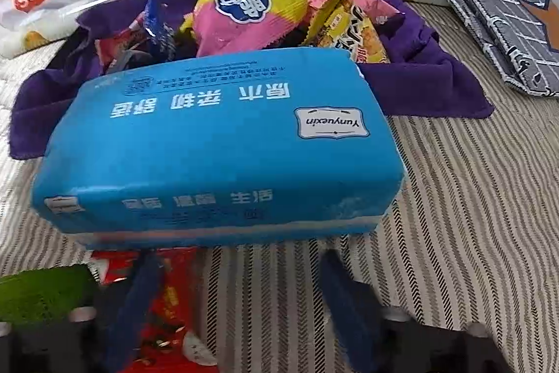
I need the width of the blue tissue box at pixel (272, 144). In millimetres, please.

Around 90 mm.

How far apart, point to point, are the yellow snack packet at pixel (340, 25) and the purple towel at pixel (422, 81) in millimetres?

Around 64 mm.

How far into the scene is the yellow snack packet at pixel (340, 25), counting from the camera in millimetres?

Around 168 mm.

